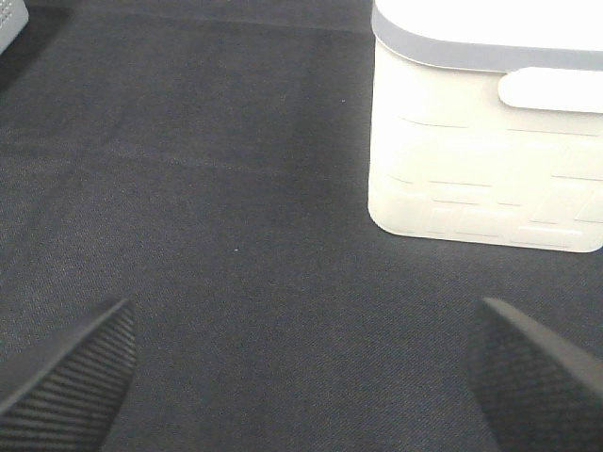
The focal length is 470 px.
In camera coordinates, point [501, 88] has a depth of 295 mm.
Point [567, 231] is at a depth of 403 mm.
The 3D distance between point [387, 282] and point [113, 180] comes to 288 mm.
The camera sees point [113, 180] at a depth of 476 mm.
